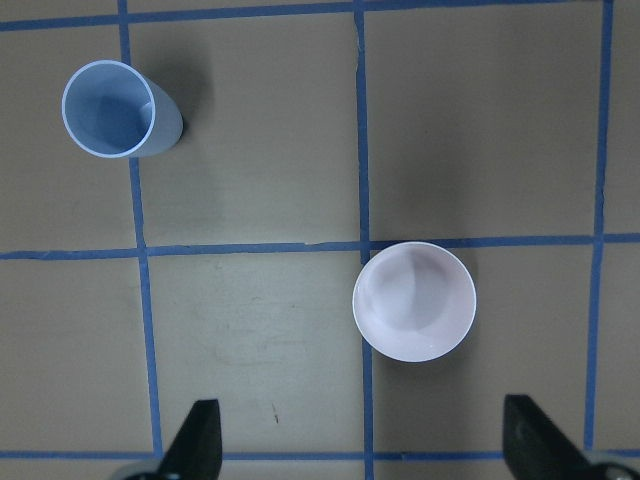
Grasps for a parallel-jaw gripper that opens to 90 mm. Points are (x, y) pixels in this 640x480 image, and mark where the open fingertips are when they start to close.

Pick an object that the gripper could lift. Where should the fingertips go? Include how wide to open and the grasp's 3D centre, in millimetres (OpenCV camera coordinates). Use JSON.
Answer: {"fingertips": [[111, 163], [135, 63]], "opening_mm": 90, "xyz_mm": [-176, -113, 410]}

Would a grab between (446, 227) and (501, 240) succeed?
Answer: No

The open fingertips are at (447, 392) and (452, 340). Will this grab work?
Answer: No

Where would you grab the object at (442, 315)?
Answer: [[427, 311], [481, 322]]

